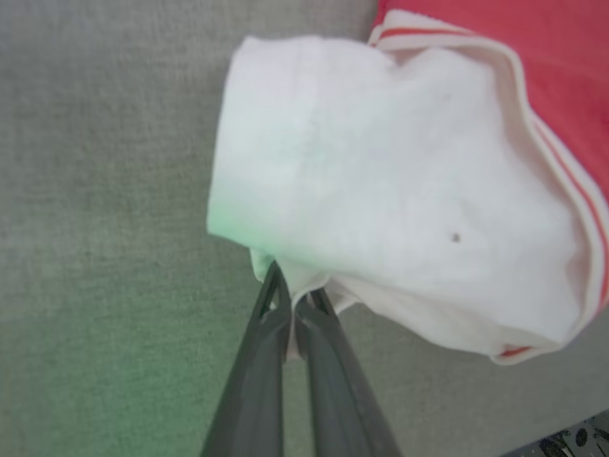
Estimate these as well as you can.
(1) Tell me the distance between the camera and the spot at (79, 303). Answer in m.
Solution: The depth is 0.108m.
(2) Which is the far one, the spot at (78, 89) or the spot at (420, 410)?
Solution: I think the spot at (420, 410).
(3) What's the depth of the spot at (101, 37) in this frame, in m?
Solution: Approximately 0.112m.
